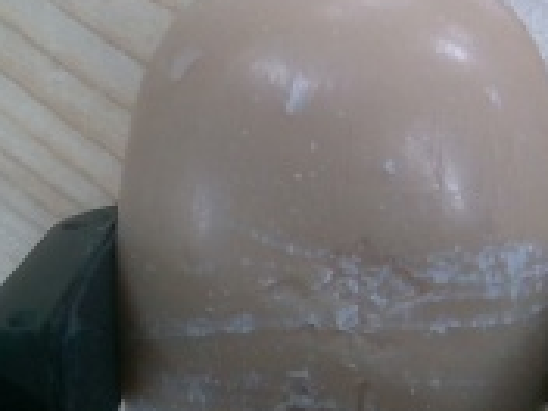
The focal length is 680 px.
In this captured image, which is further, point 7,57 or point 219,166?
point 7,57

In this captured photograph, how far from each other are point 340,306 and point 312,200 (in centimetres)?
1.2

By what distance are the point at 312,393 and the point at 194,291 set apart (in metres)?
0.02

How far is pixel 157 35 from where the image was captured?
118mm

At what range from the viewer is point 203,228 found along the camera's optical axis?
0.08m

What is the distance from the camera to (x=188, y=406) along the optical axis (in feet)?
0.27

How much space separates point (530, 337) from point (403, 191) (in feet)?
0.08

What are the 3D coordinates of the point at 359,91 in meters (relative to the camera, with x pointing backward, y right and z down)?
(-0.074, 0.009, -0.012)

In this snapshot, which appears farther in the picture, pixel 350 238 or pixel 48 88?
pixel 48 88

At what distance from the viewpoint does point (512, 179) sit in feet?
0.25

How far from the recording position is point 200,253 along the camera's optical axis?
78 millimetres

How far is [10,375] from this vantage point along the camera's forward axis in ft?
0.22

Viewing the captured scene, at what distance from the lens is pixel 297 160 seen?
7.5 centimetres

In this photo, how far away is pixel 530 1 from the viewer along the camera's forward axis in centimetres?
11.4

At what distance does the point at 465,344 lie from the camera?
77 mm

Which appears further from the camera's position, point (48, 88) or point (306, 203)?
point (48, 88)

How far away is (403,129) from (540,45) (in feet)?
0.18

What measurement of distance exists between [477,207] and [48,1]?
3.23 inches

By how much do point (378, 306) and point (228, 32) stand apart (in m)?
0.04

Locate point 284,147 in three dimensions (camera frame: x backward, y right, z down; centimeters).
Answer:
(-7.5, 0.1, -0.6)

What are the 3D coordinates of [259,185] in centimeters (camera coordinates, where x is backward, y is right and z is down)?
(-7.6, -0.1, -0.2)
